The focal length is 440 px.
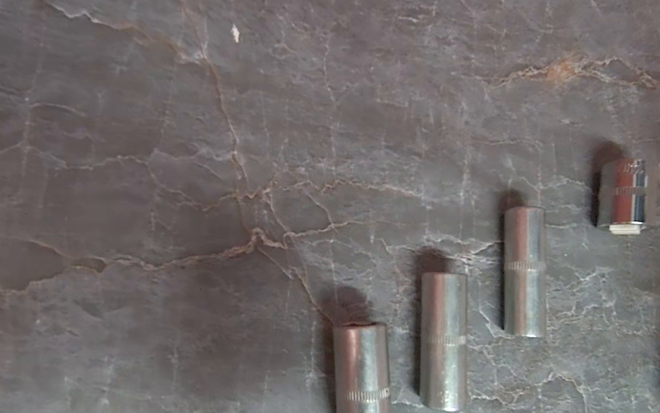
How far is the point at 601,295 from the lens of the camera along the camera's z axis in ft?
0.66

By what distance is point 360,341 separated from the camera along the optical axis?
15.0 centimetres

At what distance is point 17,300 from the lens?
0.14m

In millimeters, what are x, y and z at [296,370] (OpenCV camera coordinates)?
(-13, 58, 159)

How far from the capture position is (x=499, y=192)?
194 mm

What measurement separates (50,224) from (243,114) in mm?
78

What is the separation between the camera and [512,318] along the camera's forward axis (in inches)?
6.98

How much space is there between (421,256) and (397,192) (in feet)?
0.09

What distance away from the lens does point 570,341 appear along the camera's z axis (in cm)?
19.3

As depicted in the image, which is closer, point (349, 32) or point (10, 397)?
point (10, 397)

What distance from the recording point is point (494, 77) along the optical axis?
0.660ft

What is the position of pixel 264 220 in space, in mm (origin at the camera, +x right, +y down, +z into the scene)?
(-26, 6, 164)

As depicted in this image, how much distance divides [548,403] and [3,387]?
0.684 feet

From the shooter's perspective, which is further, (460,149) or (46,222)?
(460,149)

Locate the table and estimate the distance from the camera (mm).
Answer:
[7, 142], 143 mm

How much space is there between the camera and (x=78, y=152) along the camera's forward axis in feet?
0.49

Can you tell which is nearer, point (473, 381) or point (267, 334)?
point (267, 334)

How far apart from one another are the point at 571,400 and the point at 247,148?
0.17 meters
